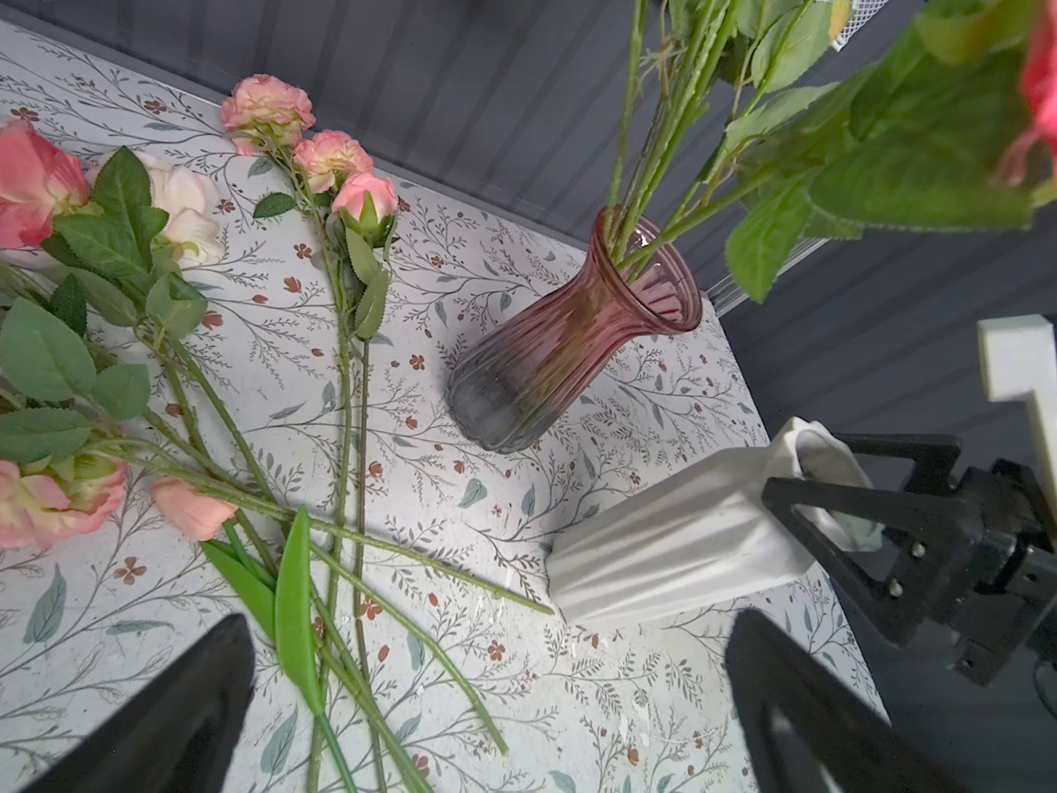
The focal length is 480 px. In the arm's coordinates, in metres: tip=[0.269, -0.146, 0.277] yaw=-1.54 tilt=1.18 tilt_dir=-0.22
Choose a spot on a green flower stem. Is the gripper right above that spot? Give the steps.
Green flower stem: pixel (430, 641)
Going straight down, the gripper lands at: (249, 718)
Offset right in the image ≈ 0.108 m
Offset up in the image ≈ 0.043 m
Image right, in the arm's axes = (cos(yaw), sin(yaw)) = (cos(-1.54), sin(-1.54)) = (0.031, -1.000)
Image up, in the arm's axes = (-sin(yaw), cos(yaw)) = (1.000, 0.031)
Move = offset right · image right + offset up · image up = 0.108 · (0.031, -1.000) + 0.043 · (1.000, 0.031) = (0.046, -0.107) m
New position = tip + move = (0.269, -0.146) + (0.046, -0.107) = (0.315, -0.253) m
Distance to move = √(0.046² + (-0.107)²) = 0.116 m
Lined up (within 0.02 m)? 0.116 ≥ 0.02, so no
